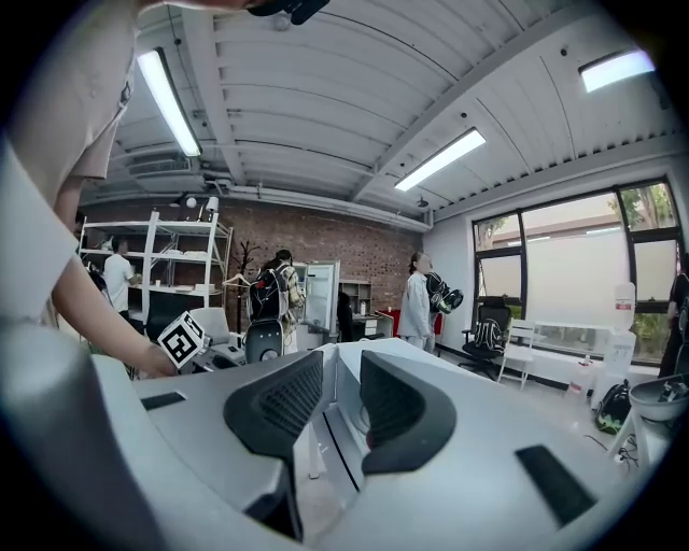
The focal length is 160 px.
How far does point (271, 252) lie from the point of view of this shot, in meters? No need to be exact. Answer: 2.57 meters
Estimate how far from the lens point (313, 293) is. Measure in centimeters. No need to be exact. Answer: 196 centimeters
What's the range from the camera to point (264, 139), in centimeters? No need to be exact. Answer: 157 centimeters
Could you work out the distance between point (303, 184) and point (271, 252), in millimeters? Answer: 1336 millimeters
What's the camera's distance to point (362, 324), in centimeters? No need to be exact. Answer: 256 centimeters
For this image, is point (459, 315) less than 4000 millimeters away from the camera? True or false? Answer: true
